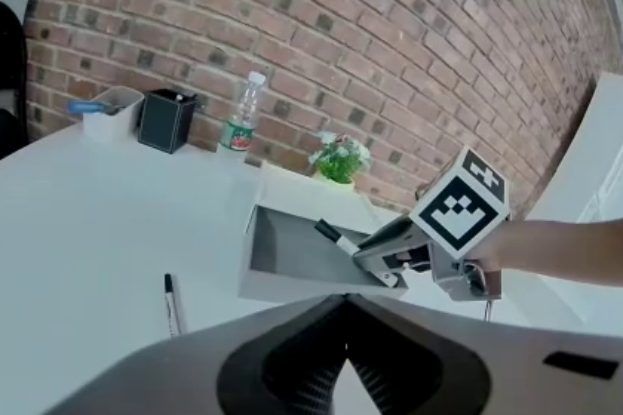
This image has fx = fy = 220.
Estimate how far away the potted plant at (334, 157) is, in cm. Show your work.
Real size: about 10.6 cm
Edges: (318, 151), (359, 168)
Size in the image = sqrt((359 - 318)^2 + (168 - 151)^2) = 44 px
Distance from the camera = focal length * real size / size in the image = 220 * 10.6 / 44 = 53.0 cm
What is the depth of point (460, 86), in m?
0.641
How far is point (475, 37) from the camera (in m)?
0.574
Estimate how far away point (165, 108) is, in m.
0.385
